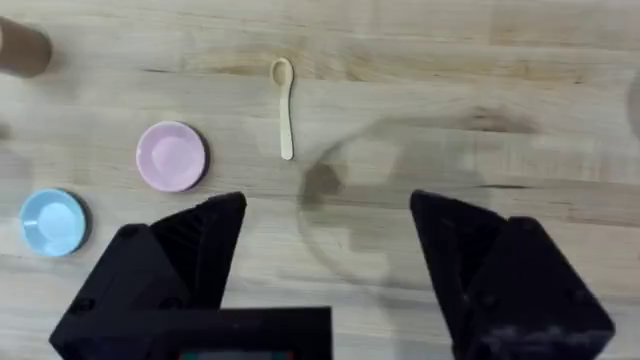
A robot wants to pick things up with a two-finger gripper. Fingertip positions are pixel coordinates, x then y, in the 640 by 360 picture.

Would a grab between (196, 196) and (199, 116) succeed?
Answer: No

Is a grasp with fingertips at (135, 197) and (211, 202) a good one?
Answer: No

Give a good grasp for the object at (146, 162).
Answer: [[173, 116], [175, 196]]

